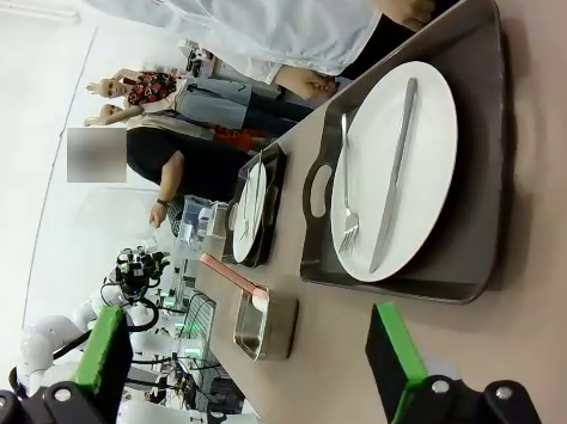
| depth to the point at column 65, row 50 (m) | 4.29 |
| the point at column 395, row 287 depth (from camera) (m) | 0.44 |
| the point at column 48, row 250–the point at column 40, row 409 distance (m) | 4.72 |
| sensor-to-point at column 18, row 311 distance (m) | 3.93 |
| lens-to-point at column 52, row 62 distance (m) | 4.22 |
| distance from camera to the point at column 40, row 409 (m) | 0.09 |
